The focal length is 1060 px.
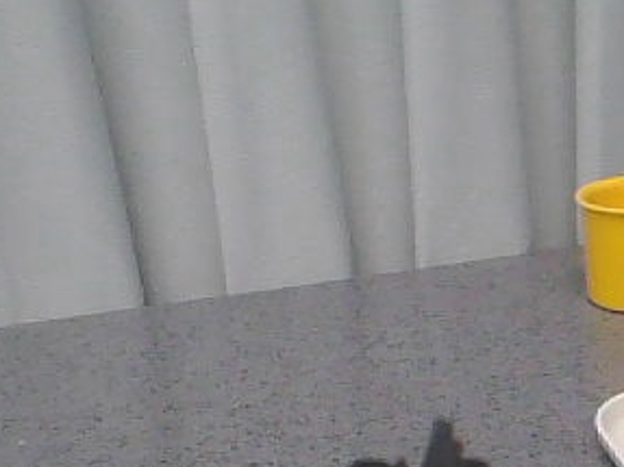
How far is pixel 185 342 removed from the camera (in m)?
0.695

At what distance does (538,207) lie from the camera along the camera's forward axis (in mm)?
789

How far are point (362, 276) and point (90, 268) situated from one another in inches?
7.47

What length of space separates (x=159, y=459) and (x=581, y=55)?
41.3 cm

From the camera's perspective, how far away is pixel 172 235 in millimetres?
771

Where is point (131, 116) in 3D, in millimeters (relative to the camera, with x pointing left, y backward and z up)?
(120, -744, 79)

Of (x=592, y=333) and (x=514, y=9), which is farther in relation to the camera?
(x=514, y=9)

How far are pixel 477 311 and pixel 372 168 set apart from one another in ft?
0.469

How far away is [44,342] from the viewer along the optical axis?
0.726m

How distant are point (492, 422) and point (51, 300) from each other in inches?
13.89

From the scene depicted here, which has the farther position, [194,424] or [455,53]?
[455,53]

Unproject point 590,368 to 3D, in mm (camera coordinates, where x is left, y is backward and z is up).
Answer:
(-155, -580, -75)

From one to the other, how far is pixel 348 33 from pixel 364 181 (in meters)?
0.105

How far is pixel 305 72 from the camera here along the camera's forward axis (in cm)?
73.0

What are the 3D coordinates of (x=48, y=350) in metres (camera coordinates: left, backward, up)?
(0.169, -0.712, -0.077)

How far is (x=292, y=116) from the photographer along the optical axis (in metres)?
0.737

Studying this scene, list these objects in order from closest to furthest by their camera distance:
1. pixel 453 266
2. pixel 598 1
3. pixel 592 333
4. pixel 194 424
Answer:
pixel 194 424 < pixel 592 333 < pixel 598 1 < pixel 453 266

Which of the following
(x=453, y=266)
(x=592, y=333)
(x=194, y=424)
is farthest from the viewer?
(x=453, y=266)

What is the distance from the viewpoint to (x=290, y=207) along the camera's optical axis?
757 millimetres

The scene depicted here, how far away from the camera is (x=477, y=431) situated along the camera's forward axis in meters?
0.526

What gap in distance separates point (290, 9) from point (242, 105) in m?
0.071

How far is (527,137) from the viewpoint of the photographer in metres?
0.772
